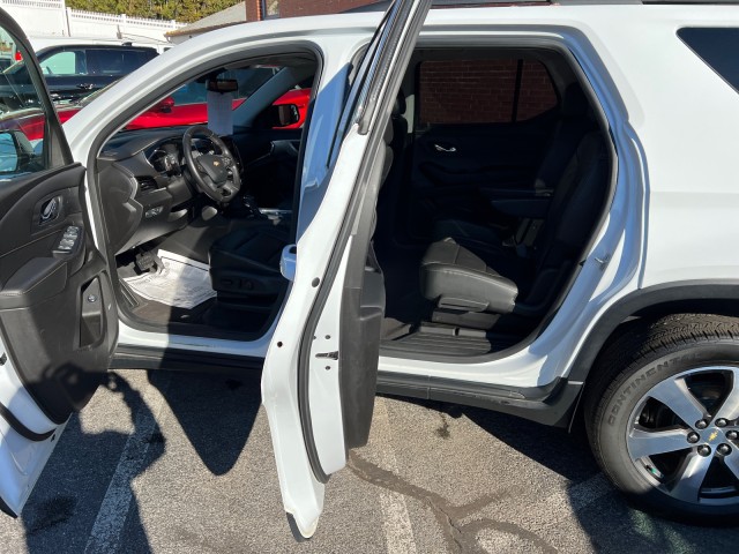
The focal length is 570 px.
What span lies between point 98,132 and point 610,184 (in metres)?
1.81

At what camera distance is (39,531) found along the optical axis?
77.2 inches

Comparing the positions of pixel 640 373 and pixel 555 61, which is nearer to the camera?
pixel 640 373

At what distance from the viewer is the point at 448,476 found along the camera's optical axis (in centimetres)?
224

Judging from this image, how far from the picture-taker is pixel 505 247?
9.89 feet

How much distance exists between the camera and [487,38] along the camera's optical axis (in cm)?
185

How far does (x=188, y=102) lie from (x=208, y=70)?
4.87 meters

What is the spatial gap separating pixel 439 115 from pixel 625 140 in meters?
2.88

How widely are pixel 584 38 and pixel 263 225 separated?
1814mm

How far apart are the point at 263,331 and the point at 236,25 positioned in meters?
1.14

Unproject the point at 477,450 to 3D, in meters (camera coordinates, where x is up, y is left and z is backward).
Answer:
(-0.72, -0.45, -2.38)

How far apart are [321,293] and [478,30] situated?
1.04 meters

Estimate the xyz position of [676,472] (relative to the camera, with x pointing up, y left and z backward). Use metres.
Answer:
(-0.68, -1.06, -1.97)

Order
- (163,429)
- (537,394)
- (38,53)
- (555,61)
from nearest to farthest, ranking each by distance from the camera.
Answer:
(537,394), (163,429), (555,61), (38,53)

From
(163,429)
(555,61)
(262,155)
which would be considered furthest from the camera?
(262,155)

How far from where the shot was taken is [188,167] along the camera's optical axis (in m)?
2.77

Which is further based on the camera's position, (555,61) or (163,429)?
(555,61)

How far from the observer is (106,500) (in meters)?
2.10

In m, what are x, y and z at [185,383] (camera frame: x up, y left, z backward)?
(-0.52, 0.90, -2.79)

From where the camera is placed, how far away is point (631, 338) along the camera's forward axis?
1.87 m

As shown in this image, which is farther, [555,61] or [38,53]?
[38,53]

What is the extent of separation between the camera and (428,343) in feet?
7.20

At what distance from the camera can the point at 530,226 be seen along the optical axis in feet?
11.1
